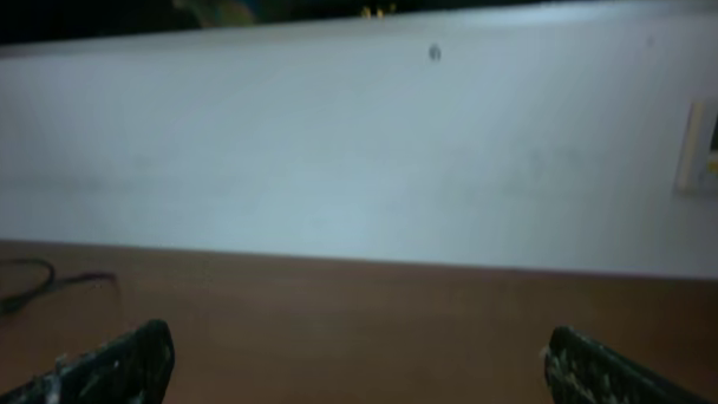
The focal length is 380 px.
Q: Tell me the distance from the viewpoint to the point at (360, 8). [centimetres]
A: 59.7 centimetres
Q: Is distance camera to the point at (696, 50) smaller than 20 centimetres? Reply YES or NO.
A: NO
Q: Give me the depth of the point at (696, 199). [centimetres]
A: 54.0 centimetres
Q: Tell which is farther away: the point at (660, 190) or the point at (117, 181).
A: the point at (117, 181)
